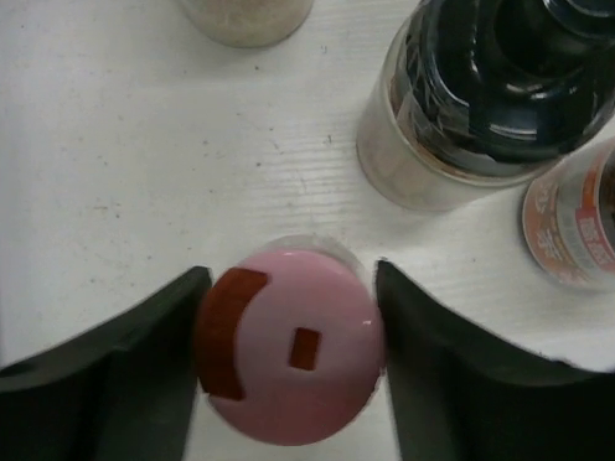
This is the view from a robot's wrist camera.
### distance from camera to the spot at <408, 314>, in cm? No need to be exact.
roughly 10 cm

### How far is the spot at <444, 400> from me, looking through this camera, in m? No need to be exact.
roughly 0.08 m

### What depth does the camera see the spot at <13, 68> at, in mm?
roughly 232 mm

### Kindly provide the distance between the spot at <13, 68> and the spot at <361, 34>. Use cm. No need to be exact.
roughly 17 cm

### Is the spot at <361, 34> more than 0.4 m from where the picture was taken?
no

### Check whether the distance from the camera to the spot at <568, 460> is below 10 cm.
yes

